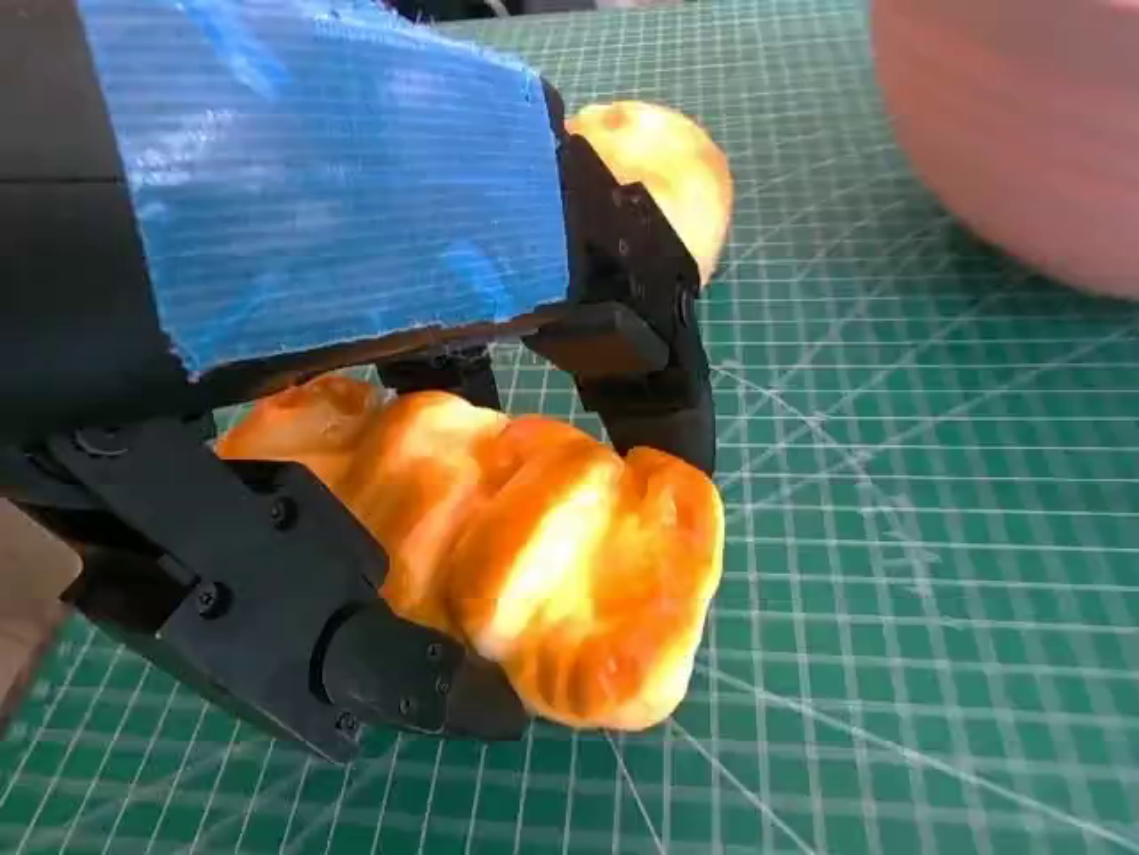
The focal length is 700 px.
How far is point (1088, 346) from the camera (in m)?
0.198
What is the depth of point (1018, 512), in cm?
16.8
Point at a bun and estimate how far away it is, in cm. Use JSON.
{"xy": [668, 168], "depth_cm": 20.1}
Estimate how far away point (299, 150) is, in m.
0.060
